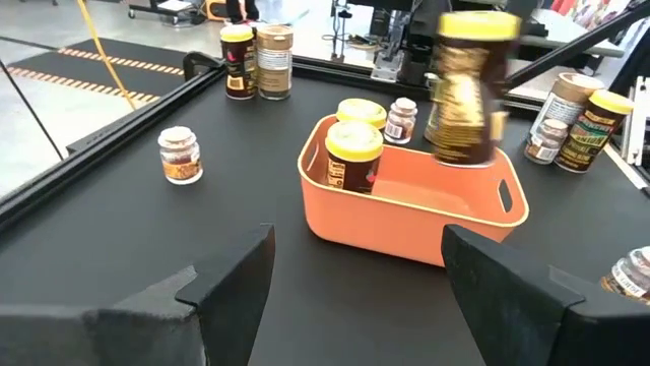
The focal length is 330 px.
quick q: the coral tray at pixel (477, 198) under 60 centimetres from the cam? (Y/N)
Y.
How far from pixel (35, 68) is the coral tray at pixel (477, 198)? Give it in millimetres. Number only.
3424
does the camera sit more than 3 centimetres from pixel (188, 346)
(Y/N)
Y.
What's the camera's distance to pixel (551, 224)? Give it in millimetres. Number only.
390
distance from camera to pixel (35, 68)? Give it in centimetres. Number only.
255.5
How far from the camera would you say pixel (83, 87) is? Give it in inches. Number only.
94.1
